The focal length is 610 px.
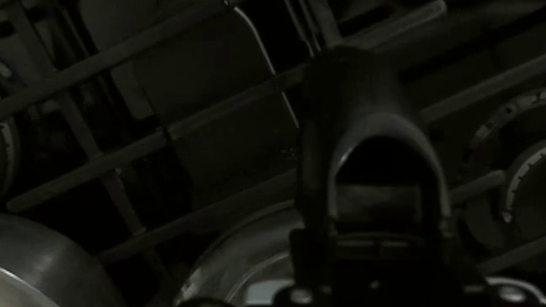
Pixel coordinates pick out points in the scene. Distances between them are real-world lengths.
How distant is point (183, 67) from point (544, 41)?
0.222 m

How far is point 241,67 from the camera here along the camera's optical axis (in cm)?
37.1

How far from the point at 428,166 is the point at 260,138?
21.3 centimetres

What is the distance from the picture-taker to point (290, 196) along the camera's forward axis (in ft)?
1.176

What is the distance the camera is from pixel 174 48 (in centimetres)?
36.5

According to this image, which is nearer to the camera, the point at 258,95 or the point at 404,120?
the point at 404,120

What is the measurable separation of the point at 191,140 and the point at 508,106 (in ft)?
0.680

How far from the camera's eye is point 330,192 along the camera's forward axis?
0.552 ft

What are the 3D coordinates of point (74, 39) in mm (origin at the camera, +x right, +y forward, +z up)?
(-120, 375, 69)

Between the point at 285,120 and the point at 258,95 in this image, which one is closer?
the point at 258,95

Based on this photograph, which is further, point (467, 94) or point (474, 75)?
point (474, 75)

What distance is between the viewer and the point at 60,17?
37.1 centimetres

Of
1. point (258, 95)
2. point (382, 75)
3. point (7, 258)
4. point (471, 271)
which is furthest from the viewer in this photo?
point (258, 95)

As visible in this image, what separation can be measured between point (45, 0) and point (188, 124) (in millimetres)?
120

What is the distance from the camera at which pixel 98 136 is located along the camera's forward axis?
35.4 centimetres

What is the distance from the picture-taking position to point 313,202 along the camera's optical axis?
0.176 meters

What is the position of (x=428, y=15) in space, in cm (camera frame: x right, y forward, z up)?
(8.1, 32.9, 7.2)

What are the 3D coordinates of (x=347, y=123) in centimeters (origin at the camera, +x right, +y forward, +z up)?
(2.2, 18.0, 0.9)

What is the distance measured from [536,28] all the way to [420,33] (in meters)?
0.070

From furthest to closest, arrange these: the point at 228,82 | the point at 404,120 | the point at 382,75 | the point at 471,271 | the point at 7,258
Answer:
the point at 228,82 → the point at 7,258 → the point at 382,75 → the point at 404,120 → the point at 471,271

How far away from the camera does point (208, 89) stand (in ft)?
1.224

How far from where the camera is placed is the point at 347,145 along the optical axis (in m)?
0.175

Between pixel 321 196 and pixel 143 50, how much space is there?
0.194 meters
